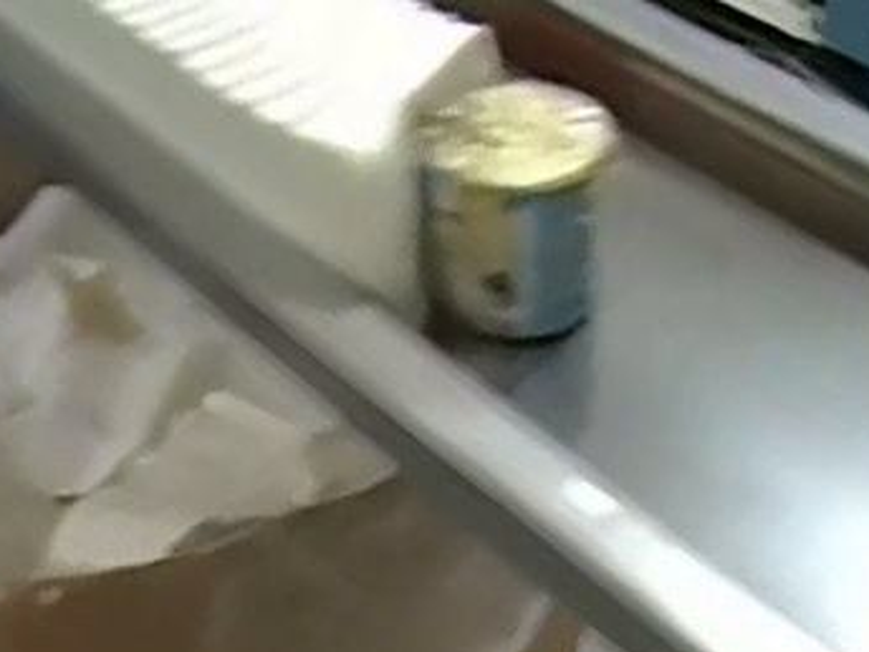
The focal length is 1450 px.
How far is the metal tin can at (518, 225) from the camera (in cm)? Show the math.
Edge pixels: (523, 78), (523, 340)
Real size: about 12.5 cm
Size in the image = 340 - 78 = 262 px
Depth = focal length * real size / size in the image = 1450 * 12.5 / 262 = 69.2 cm
